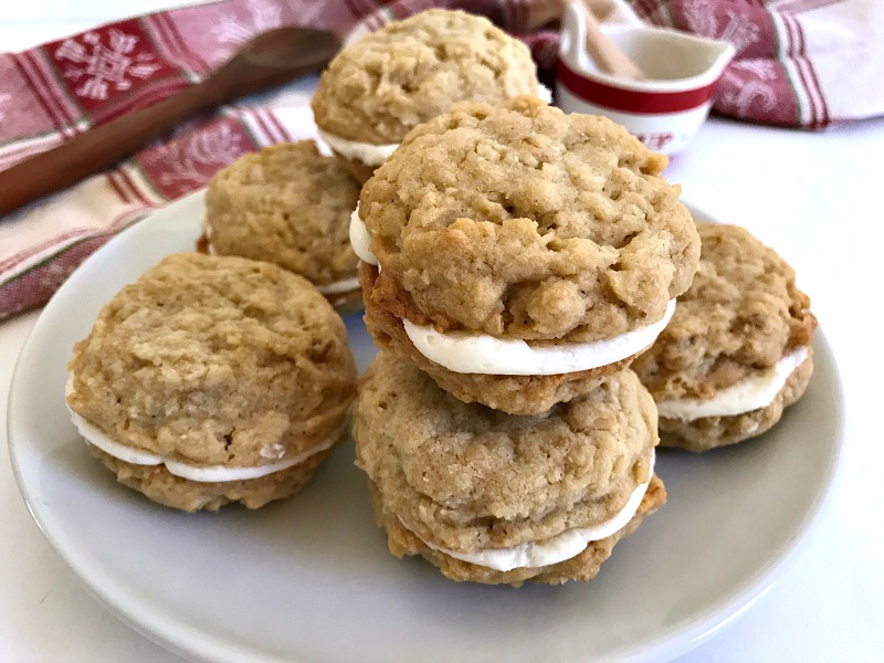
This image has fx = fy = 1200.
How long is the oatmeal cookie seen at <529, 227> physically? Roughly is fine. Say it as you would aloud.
Seven centimetres.
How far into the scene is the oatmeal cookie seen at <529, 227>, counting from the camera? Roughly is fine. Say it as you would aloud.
Twenty-three centimetres.
